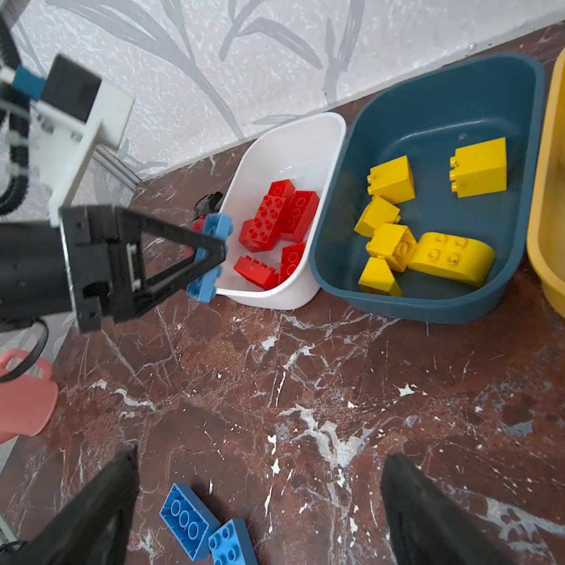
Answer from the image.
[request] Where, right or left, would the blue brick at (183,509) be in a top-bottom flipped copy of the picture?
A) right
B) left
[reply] B)
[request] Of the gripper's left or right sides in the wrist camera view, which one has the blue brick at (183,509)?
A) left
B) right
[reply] A)
